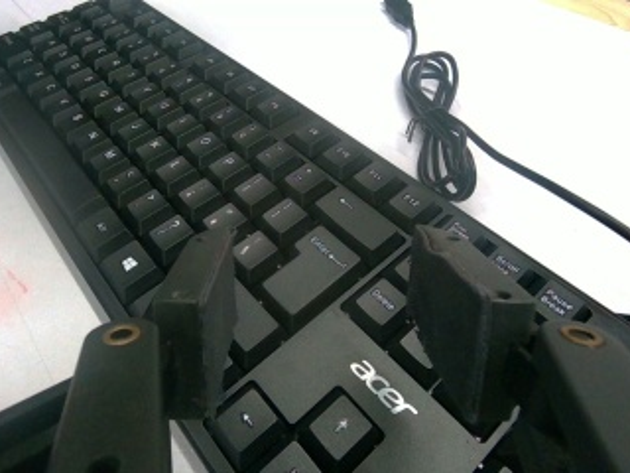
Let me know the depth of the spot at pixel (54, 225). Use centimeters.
17.1 centimeters
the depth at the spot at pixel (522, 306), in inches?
2.9 inches
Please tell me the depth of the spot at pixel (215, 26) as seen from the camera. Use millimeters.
303 millimeters
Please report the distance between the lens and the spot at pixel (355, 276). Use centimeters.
15.3 centimeters
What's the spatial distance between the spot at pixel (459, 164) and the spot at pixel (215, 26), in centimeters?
21.3 centimeters
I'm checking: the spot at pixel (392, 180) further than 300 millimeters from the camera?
no
